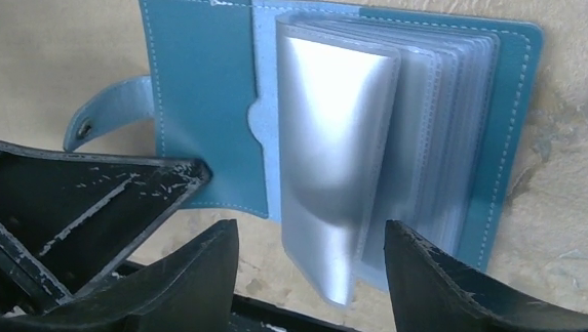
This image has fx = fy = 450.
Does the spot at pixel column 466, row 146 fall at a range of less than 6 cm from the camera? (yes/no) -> no
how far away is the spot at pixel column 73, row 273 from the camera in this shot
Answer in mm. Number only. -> 180
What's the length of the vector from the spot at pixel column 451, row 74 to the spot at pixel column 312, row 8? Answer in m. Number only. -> 0.060
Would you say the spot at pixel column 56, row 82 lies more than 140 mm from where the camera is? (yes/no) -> yes
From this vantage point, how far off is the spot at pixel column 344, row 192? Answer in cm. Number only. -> 14.6
